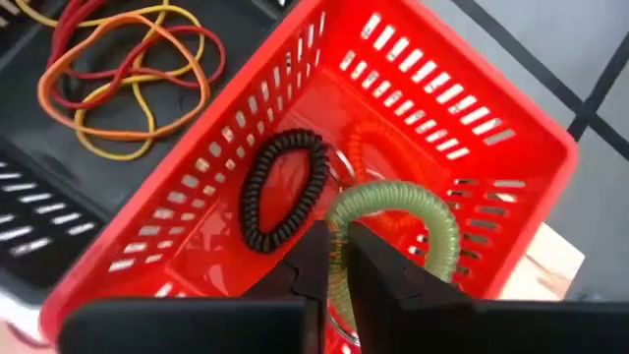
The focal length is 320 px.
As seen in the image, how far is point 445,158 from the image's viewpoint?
0.162m

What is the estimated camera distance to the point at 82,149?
0.455 feet

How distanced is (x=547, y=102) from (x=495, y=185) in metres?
1.562

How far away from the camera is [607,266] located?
4.431 ft

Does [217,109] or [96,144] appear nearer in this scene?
[217,109]

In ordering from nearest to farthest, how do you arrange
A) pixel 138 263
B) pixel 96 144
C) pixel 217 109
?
pixel 217 109 < pixel 138 263 < pixel 96 144

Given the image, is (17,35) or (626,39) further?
(626,39)

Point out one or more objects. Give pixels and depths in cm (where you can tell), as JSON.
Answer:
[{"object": "green coil band", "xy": [413, 210]}, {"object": "red basket", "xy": [462, 129], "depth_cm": 14.0}, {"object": "black coil band", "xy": [280, 187]}]

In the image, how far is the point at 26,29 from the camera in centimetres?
13.5

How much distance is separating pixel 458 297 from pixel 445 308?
2.0 cm

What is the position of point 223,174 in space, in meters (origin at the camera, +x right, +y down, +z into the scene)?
(-0.037, -0.002, 0.135)

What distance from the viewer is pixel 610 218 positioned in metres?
1.369

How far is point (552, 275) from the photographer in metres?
0.332

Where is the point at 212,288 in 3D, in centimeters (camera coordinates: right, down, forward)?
(-4.5, 4.9, 14.2)

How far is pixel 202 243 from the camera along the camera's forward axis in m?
0.143

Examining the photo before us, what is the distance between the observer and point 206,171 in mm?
117

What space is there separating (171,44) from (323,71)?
2.82 inches

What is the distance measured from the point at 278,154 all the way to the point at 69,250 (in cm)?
8.6
